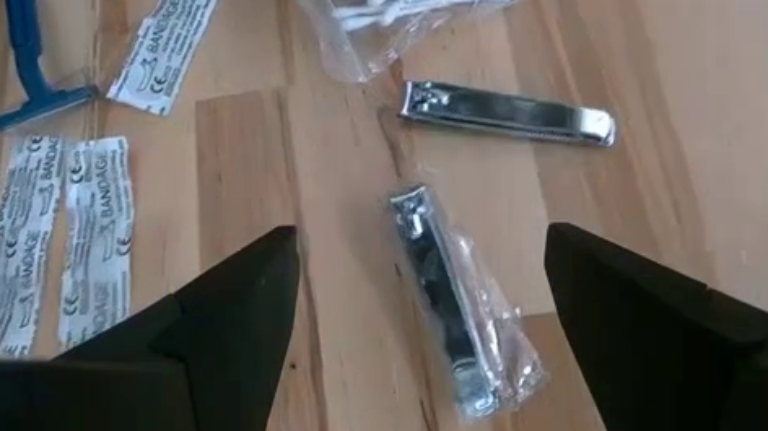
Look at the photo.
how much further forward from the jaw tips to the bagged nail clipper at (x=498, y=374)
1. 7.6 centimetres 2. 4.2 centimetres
2
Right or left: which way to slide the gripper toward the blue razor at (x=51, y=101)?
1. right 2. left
2
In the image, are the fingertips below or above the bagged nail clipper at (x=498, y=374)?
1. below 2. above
2
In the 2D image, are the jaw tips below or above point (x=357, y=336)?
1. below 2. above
2
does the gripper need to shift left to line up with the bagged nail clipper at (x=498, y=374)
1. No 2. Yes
1
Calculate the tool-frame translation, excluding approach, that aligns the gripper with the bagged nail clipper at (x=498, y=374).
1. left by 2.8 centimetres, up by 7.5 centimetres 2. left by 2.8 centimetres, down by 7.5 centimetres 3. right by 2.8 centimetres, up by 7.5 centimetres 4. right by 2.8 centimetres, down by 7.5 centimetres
4
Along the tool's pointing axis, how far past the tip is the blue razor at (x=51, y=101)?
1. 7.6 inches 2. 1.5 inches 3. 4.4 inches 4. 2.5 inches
3
